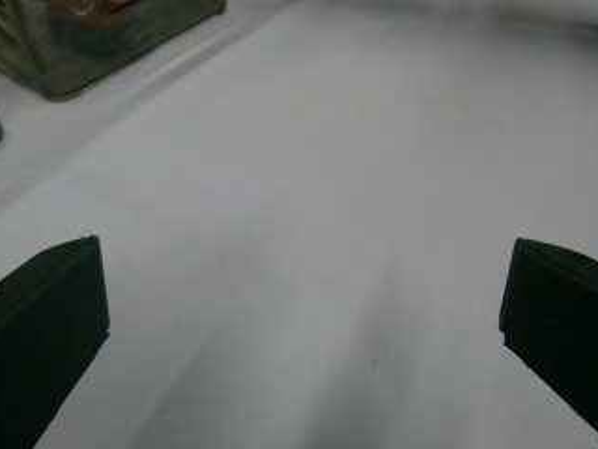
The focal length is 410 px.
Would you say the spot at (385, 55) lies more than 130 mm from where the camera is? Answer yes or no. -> yes
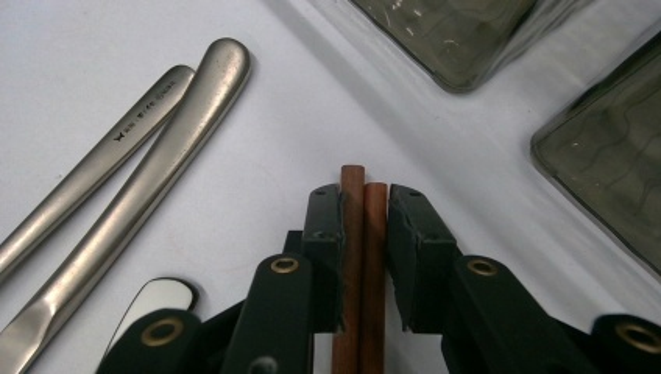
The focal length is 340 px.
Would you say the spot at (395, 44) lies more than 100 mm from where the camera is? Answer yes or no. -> yes
